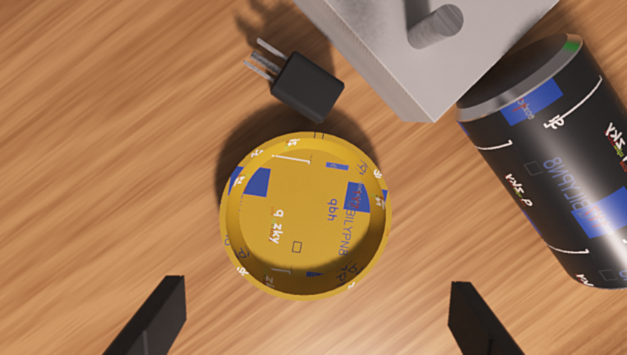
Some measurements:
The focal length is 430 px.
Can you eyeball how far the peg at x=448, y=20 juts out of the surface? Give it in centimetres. 3.1 cm
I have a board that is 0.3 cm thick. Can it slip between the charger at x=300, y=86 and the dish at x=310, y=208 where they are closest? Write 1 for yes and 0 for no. 1
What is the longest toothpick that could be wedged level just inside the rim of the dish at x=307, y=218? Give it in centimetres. 8.8 cm
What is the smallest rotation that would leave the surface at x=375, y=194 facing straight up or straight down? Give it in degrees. 58 deg
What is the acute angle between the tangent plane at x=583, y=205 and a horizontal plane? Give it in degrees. 35 deg
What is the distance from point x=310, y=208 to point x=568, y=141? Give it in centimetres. 13.1 cm
